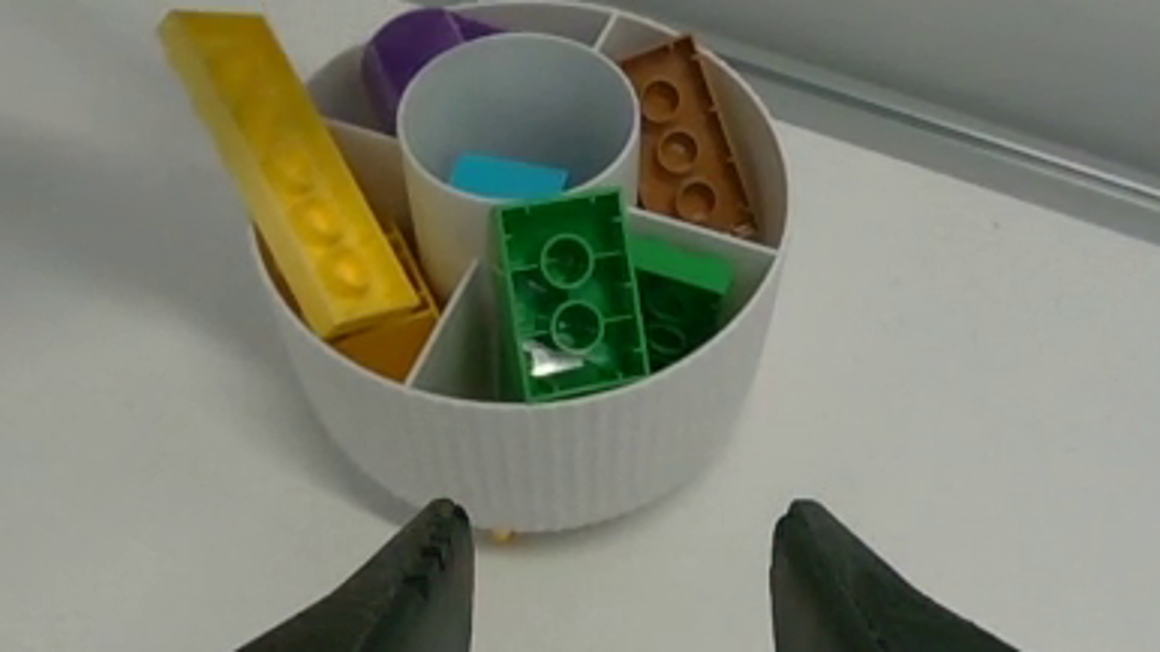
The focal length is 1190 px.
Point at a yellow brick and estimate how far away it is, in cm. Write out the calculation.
Location: (338, 265)
Edge pixels: (199, 12), (372, 325)
Size in the image = √((372 − 199)² + (325 − 12)²) = 358 px
Actual size ≈ 9.7 cm
Depth = focal length × actual size / size in the image = 1190 × 9.7 / 358 = 32.2 cm
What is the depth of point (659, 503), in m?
0.374
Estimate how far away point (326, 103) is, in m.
0.342
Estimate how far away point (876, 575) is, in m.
0.118
